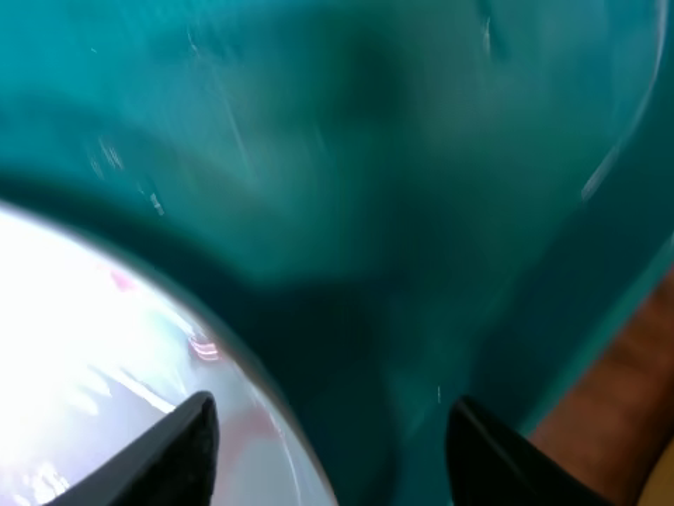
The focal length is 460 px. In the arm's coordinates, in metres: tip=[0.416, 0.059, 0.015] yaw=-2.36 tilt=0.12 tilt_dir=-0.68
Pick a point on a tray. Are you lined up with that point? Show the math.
Tray: pixel (448, 167)
Where the gripper would land: (330, 369)
Error right in the picture ≈ 0.025 m
Error up in the picture ≈ 0.050 m
Picture right, in the arm's axes = (cos(yaw), sin(yaw)) = (cos(-2.36), sin(-2.36)) = (-0.710, -0.704)
Picture up, in the arm's axes = (-sin(yaw), cos(yaw)) = (0.704, -0.710)
Move = error right × picture right + error up × picture up = 0.025 × (-0.710, -0.704) + 0.050 × (0.704, -0.710) = (0.017, -0.053) m
Target = tip + move = (0.416, 0.059) + (0.017, -0.053) = (0.433, 0.006) m
Distance to move = √(0.017² + (-0.053)²) = 0.056 m
Lined up (within 0.02 m)? 0.056 ≥ 0.02, so no
